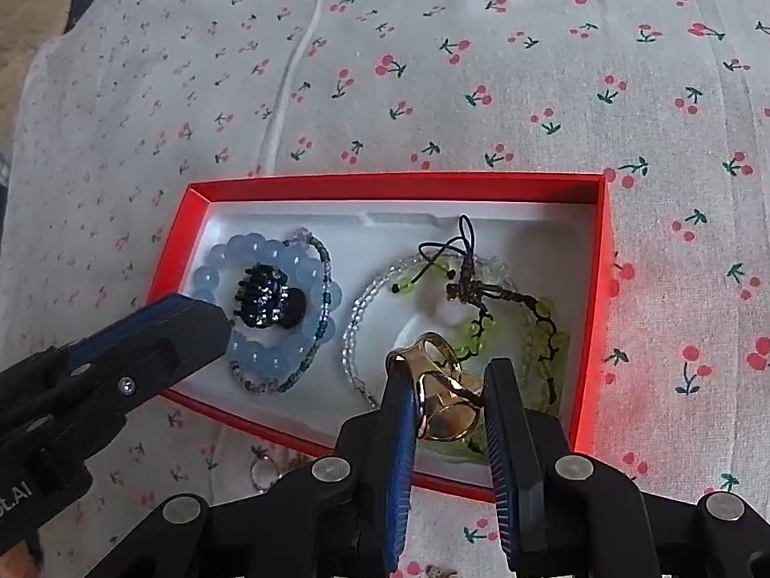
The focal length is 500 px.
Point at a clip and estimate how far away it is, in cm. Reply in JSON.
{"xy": [268, 298], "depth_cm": 16.7}
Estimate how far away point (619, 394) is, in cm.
15.9
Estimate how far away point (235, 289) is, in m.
0.19
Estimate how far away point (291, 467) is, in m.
0.19
